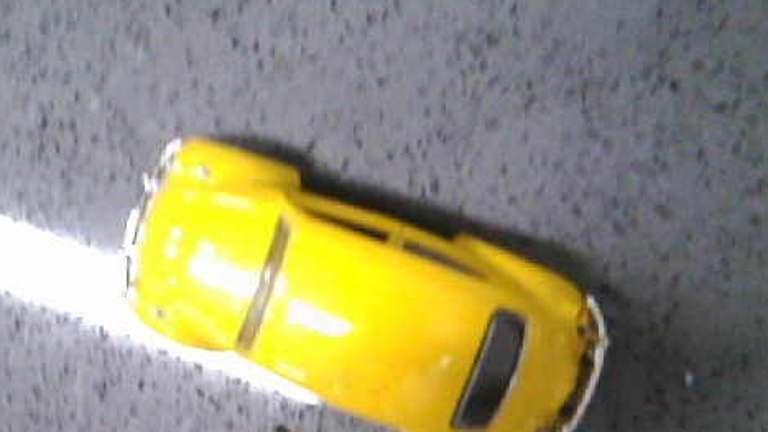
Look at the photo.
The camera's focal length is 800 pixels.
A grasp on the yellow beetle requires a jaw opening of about 0.040 m.
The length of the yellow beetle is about 0.107 m.
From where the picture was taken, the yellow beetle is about 0.159 m away.
